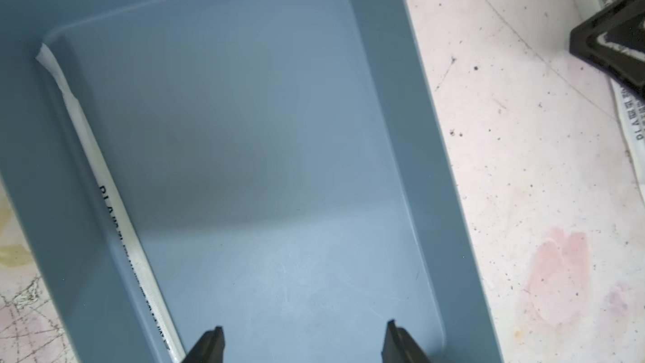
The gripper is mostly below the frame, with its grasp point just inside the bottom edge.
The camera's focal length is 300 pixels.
In this wrist-cam shot, is the shallow blue-grey plastic storage box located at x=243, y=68 right of the fingers? Return a boolean.
false
how far till the fingertips are even with the shallow blue-grey plastic storage box
I need it in centimetres. Round it. Say it as you would aloud.
eleven centimetres
In the wrist camera, up or down from the end effector centerline, how far is the shallow blue-grey plastic storage box in centimetres? Round it. Say it as you would aloud.
six centimetres up
